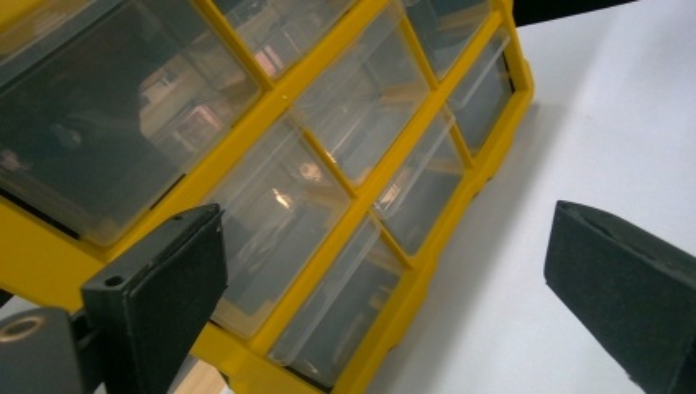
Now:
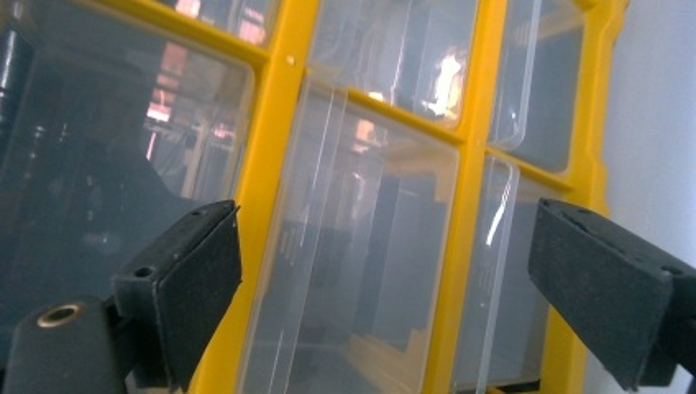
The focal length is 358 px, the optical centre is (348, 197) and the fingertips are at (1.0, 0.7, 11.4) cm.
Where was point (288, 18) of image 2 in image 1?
[295, 75]
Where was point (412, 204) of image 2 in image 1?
[308, 220]
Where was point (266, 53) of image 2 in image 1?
[273, 85]
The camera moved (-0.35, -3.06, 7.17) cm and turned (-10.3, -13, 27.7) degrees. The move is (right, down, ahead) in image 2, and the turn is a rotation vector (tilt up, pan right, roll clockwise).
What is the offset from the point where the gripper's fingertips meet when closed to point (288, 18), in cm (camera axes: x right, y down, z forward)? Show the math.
Same point in image 1: (295, 75)
Lens distortion: small
Corrected for the turn = (295, 75) rotated by (10.3, 13, -27.7) degrees = (304, 27)
Parallax in x = 304 - 288 = 16 px
Pixels from centre = 304 - 348 = -44 px
Depth = (focal length · move right - pixels from centre · move ahead) / parallax = (358 · (-0.35) - (-44) · 7.17) / 16 = (-125.3 - (-315.48)) / 16 = 190.18 / 16 = 11.9 cm
Right of the camera = (x - centre x) · depth / focal length = (288 - 348) · 11.9 / 358 = -2.0 cm
Down from the camera = (y - centre y) · depth / focal length = (18 - 197) · 11.9 / 358 = -6.0 cm
Offset = (right, down, depth) - fingertips = (-2.0, -6.0, 11.9) - (1.0, 0.7, 11.4) = (-3.0, -6.7, 0.5) cm
Would closing now pinch that exact spot? no
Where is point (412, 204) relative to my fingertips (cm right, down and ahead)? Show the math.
Same point in image 1: (308, 220)
Lens distortion: small
Corrected for the turn = (308, 220) rotated by (10.3, 13, -27.7) degrees = (387, 154)
Parallax in y = 154 - 204 = -50 px
Pixels from centre = 154 - 197 = -43 px
Depth = (focal length · move down - pixels from centre · move ahead) / parallax = (358 · (-3.06) - (-43) · 7.17) / (-50) = (-1095.48 - (-308.31)) / (-50) = -787.17 / (-50) = 15.7 cm
Right of the camera = (x - centre x) · depth / focal length = (412 - 348) · 15.7 / 358 = 2.8 cm
Down from the camera = (y - centre y) · depth / focal length = (204 - 197) · 15.7 / 358 = 0.3 cm
Offset = (right, down, depth) - fingertips = (2.8, 0.3, 15.7) - (1.0, 0.7, 11.4) = (1.8, -0.4, 4.3) cm
Would closing now pinch that exact spot? no
